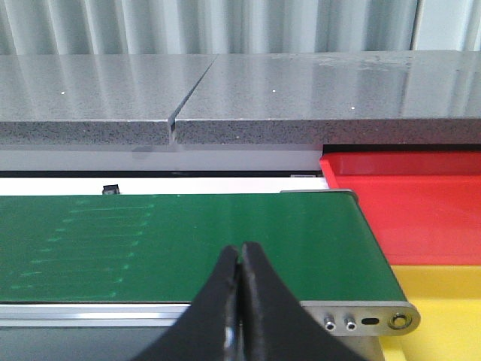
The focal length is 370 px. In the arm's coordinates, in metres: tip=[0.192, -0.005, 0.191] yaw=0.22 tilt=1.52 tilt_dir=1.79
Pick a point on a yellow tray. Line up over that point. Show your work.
Yellow tray: at (445, 292)
Where the gripper would land: below the picture
Gap right in the picture ≈ 0.178 m
Gap up in the picture ≈ 0.169 m
Picture right, in the arm's axes = (cos(yaw), sin(yaw)) = (cos(0.22), sin(0.22)) = (0.976, 0.218)
Picture up, in the arm's axes = (-sin(yaw), cos(yaw)) = (-0.218, 0.976)
Move = gap right × picture right + gap up × picture up = 0.178 × (0.976, 0.218) + 0.169 × (-0.218, 0.976) = (0.137, 0.204) m
New position = tip + move = (0.192, -0.005) + (0.137, 0.204) = (0.329, 0.199) m
Length of the move = √(0.137² + 0.204²) = 0.246 m
Lined up to begin with (within 0.02 m)? 0.246 ≥ 0.02, so no
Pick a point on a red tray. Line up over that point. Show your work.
Red tray: at (419, 197)
Where the gripper would land: below the picture
Gap right in the picture ≈ 0.235 m
Gap up in the picture ≈ 0.349 m
Picture right, in the arm's axes = (cos(yaw), sin(yaw)) = (cos(0.22), sin(0.22)) = (0.976, 0.218)
Picture up, in the arm's axes = (-sin(yaw), cos(yaw)) = (-0.218, 0.976)
Move = gap right × picture right + gap up × picture up = 0.235 × (0.976, 0.218) + 0.349 × (-0.218, 0.976) = (0.153, 0.392) m
New position = tip + move = (0.192, -0.005) + (0.153, 0.392) = (0.345, 0.387) m
Length of the move = √(0.153² + 0.392²) = 0.421 m
Lined up to begin with (within 0.02 m)? 0.421 ≥ 0.02, so no
